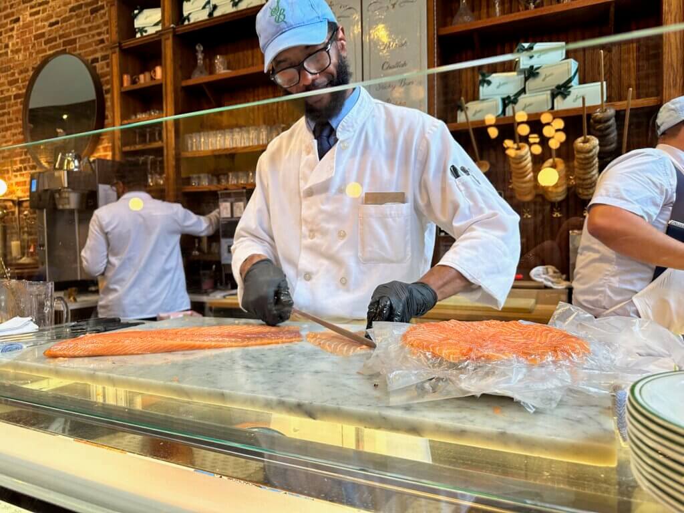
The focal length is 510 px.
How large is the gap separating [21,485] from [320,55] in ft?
3.99

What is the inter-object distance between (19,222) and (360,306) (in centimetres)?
150

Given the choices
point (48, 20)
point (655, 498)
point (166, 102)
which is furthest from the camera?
point (48, 20)

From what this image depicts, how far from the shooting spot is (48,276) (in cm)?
201

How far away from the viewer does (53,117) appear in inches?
193

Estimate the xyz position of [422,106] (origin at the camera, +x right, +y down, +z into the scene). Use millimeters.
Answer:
(201, -375, 1266)

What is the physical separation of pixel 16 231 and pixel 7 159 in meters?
0.31

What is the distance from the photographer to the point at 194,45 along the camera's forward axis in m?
4.18

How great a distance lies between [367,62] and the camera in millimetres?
3225

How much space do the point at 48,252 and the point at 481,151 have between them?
5.97 feet

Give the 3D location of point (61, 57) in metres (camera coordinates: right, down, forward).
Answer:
(-2.69, -1.91, 4.85)

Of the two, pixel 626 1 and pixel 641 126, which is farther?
pixel 626 1

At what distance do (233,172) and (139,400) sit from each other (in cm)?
85

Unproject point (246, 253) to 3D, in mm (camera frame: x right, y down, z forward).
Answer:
(-296, -9, 1561)

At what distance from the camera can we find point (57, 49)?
16.3 ft

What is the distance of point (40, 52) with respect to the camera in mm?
5051

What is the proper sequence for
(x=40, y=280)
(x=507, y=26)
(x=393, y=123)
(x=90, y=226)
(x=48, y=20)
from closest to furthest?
(x=393, y=123)
(x=40, y=280)
(x=90, y=226)
(x=507, y=26)
(x=48, y=20)

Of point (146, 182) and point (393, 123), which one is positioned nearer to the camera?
point (393, 123)

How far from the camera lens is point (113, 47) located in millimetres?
4309

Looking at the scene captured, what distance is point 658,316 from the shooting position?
954mm

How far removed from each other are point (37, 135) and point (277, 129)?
4.63 metres

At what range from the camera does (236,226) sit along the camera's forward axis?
5.28ft

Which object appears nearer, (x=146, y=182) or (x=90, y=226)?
(x=146, y=182)
